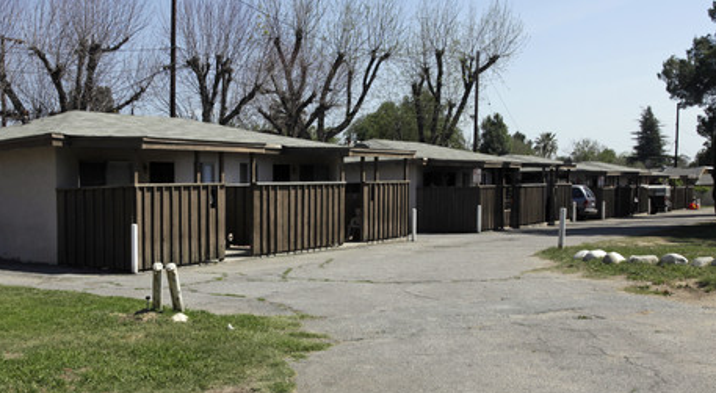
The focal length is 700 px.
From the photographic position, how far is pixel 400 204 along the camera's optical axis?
23385mm

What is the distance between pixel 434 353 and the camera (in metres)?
7.41

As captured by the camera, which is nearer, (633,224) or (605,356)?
(605,356)

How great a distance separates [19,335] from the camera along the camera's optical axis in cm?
766

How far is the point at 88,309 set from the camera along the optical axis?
9.48 m

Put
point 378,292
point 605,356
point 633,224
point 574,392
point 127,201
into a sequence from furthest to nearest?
point 633,224 → point 127,201 → point 378,292 → point 605,356 → point 574,392

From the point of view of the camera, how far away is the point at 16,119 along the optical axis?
1317 inches

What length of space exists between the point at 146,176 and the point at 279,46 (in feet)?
61.3

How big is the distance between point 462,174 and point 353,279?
17619 mm

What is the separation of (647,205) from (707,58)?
13.9 meters

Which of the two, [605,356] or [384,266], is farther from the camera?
[384,266]

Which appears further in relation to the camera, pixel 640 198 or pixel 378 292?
pixel 640 198

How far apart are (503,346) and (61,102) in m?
28.7

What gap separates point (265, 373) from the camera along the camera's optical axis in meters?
6.50

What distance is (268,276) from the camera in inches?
558

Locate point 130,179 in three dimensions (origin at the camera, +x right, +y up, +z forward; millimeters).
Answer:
(-6013, 456, 18220)

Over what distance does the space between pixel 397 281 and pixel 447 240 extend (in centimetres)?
1059

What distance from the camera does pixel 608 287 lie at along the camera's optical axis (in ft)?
39.9

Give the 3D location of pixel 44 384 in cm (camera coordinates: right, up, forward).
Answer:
(-265, -159, 576)

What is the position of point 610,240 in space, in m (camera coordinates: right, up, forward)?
(7.67, -1.34, 21.54)

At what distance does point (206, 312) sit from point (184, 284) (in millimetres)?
3618

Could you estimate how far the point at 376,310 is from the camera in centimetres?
1021

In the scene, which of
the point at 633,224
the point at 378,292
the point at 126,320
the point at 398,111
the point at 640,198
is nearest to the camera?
the point at 126,320
